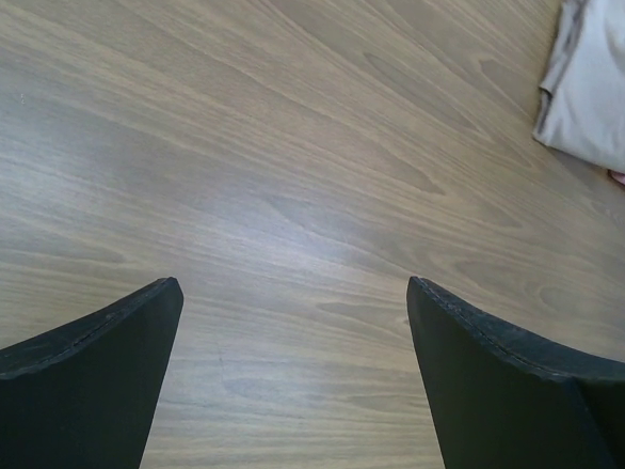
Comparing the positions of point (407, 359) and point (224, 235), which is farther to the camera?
point (407, 359)

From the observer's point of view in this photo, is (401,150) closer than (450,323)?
No

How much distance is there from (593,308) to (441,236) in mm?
323

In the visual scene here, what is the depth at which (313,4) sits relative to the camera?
32.8 cm

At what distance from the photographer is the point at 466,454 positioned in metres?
0.098

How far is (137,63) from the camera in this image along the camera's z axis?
26.0 cm

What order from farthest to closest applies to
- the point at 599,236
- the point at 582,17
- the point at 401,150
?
the point at 599,236
the point at 582,17
the point at 401,150

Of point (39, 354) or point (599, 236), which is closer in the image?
point (39, 354)

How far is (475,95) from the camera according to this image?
1.418 ft

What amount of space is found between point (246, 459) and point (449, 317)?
0.251 m

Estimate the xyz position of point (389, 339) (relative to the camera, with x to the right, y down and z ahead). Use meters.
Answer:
(0.069, 0.093, 0.371)

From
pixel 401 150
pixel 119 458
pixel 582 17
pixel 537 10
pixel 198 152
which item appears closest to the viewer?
pixel 119 458

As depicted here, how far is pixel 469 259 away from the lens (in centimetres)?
42.9

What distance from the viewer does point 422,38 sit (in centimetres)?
39.2

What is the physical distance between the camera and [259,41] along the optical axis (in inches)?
11.98

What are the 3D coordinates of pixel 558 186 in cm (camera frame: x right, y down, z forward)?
(30.6, -6.0, 51.8)

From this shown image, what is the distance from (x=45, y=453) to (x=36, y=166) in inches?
8.10

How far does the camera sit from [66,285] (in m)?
0.240

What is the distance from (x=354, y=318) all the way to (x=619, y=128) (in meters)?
0.451

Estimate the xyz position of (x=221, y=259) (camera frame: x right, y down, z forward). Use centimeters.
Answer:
(-6.3, 1.7, 28.9)

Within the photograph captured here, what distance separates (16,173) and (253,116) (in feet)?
0.494

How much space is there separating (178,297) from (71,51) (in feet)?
0.596

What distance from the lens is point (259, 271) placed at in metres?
0.304
